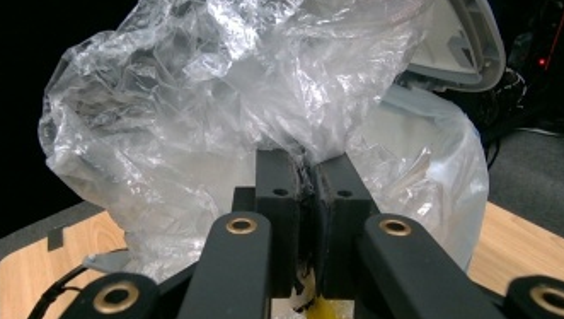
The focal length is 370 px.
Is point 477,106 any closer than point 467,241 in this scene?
No

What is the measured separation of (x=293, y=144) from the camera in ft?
0.353

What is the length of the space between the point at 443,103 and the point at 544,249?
31.3cm

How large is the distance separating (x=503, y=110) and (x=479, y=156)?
5.364ft

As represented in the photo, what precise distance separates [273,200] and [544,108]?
2.058 metres

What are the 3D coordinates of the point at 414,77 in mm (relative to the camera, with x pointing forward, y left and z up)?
(284, -100, 62)

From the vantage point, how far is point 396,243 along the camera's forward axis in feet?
0.227

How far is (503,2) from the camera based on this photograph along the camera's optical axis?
146.6cm

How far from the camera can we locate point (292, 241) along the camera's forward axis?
0.083 m

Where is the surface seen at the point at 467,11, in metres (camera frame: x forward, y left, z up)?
(0.167, -0.083, 0.066)

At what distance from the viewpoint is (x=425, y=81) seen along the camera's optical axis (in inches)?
11.15

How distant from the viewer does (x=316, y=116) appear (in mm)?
106

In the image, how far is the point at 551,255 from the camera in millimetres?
440

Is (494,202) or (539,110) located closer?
(494,202)

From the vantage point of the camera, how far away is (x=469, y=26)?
17.6 centimetres

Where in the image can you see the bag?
(246,98)

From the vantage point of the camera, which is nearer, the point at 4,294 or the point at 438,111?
the point at 438,111

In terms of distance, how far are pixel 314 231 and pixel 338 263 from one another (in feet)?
0.040
